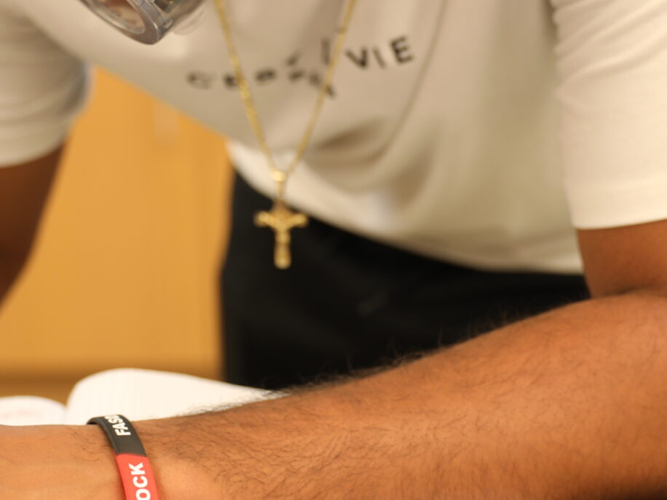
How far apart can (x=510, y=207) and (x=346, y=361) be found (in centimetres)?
22

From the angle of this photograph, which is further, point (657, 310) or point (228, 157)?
point (228, 157)

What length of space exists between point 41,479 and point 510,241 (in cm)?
57

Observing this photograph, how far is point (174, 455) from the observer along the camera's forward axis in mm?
777

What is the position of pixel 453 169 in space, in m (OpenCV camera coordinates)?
(0.09, -0.06, 1.16)

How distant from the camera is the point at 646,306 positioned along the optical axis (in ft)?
2.89

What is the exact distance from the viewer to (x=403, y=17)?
1062 millimetres

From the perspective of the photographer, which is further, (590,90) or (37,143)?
(37,143)

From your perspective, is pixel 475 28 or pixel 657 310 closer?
pixel 657 310

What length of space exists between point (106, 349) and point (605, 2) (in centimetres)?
198

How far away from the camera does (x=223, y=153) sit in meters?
2.61

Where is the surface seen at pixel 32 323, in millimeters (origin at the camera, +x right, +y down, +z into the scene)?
(-559, 137, 2760)

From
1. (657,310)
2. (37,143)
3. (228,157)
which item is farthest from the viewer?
(228,157)

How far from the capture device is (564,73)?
0.96m

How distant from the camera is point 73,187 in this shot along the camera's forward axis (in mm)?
2655

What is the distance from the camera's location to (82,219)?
8.80 feet

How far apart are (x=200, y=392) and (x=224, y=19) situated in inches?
12.4

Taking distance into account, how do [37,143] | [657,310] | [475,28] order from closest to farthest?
[657,310], [475,28], [37,143]

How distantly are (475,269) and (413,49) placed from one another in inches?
9.6

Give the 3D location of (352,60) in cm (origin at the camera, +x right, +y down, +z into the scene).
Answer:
(1, -14, 110)

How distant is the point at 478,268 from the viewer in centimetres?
125

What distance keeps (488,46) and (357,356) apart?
35cm

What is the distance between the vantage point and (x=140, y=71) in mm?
1175
